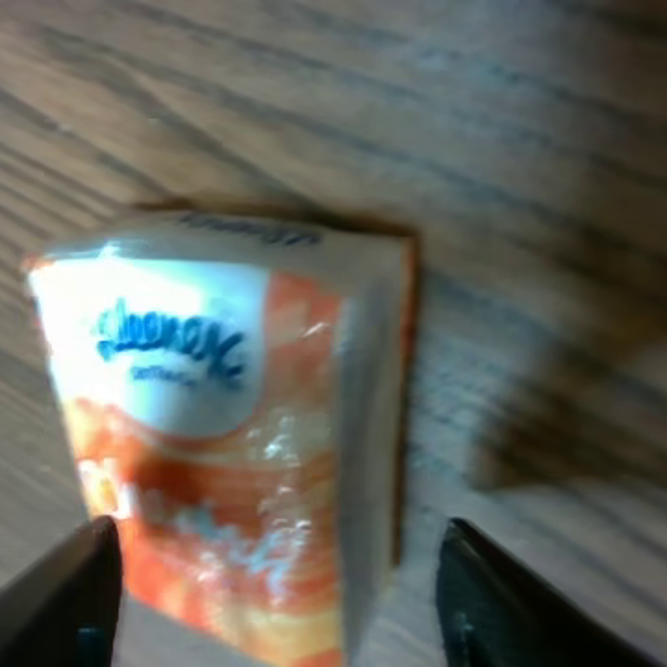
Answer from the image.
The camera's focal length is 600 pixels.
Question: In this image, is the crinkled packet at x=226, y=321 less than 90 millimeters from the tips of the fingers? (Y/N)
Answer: Y

